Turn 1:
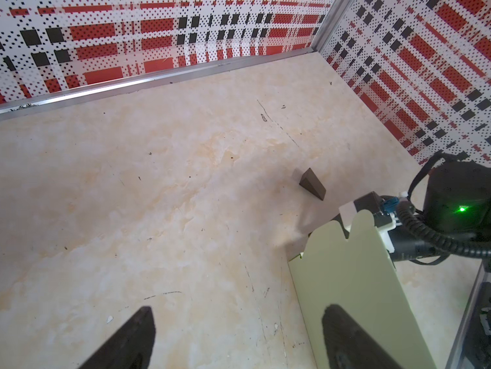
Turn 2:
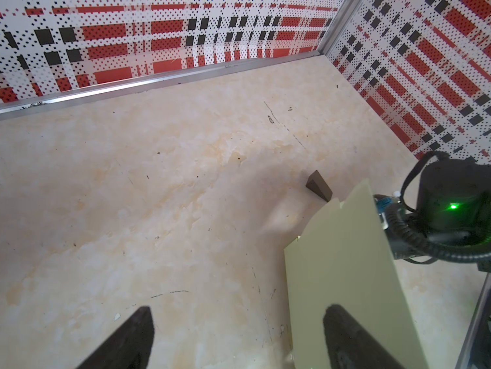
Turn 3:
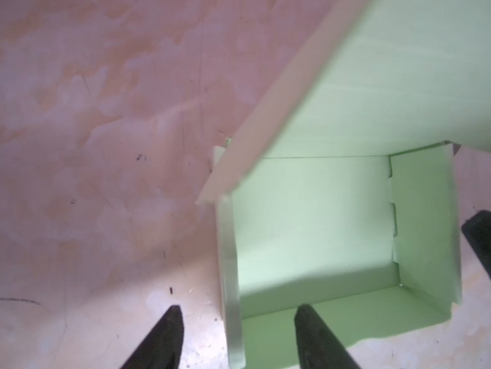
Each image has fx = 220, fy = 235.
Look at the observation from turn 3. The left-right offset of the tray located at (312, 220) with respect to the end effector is 2 inches to the right.
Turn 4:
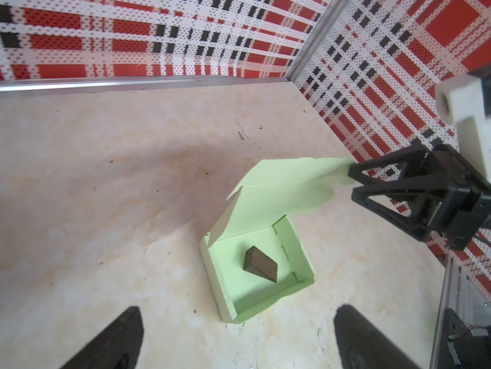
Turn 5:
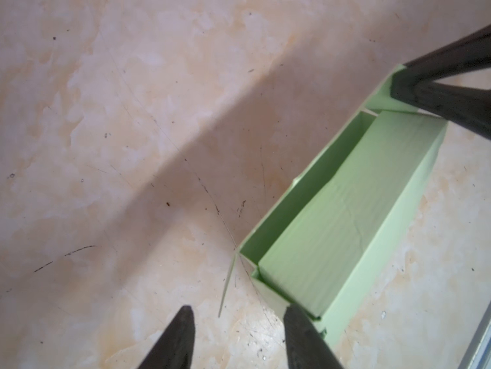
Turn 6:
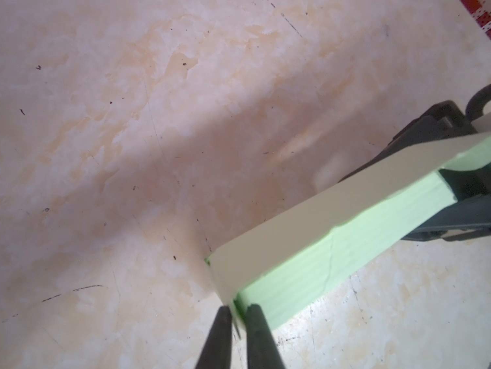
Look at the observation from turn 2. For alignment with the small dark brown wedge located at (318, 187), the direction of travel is right.
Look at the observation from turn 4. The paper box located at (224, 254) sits 10 inches from the gripper's fingertips.
